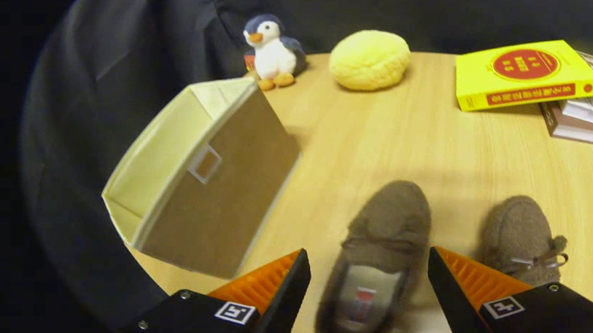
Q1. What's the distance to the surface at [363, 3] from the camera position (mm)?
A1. 515 mm

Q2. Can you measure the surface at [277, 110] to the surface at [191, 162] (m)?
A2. 0.344 m

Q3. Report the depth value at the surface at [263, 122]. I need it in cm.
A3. 31.9 cm

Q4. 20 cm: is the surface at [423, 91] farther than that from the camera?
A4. Yes

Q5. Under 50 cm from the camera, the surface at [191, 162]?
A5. Yes

